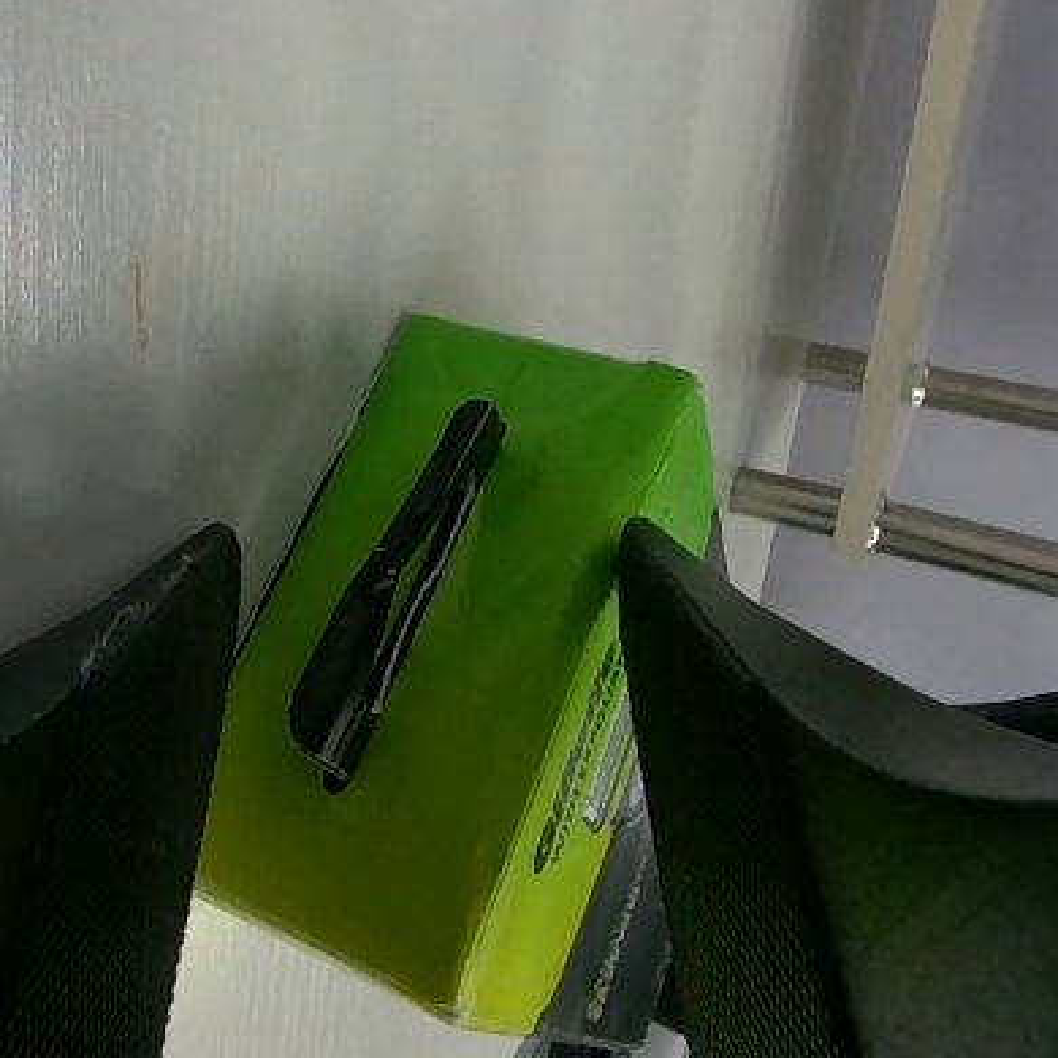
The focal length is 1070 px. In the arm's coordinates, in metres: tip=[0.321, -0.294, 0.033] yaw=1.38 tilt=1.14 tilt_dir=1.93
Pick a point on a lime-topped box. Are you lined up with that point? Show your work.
Lime-topped box: at (427, 785)
Spot straight below the gripper: (416, 543)
Error right in the picture ≈ -0.016 m
Error up in the picture ≈ -0.027 m
Picture right, in the arm's axes = (cos(yaw), sin(yaw)) = (cos(1.38), sin(1.38)) = (0.190, 0.982)
Picture up, in the arm's axes = (-sin(yaw), cos(yaw)) = (-0.982, 0.190)
Move = error right × picture right + error up × picture up = -0.016 × (0.190, 0.982) + (-0.027) × (-0.982, 0.190) = (0.023, -0.021) m
New position = tip + move = (0.321, -0.294) + (0.023, -0.021) = (0.344, -0.315) m
Distance to move = √(0.023² + (-0.021)²) = 0.031 m
Lined up (within 0.02 m)? 0.031 ≥ 0.02, so no
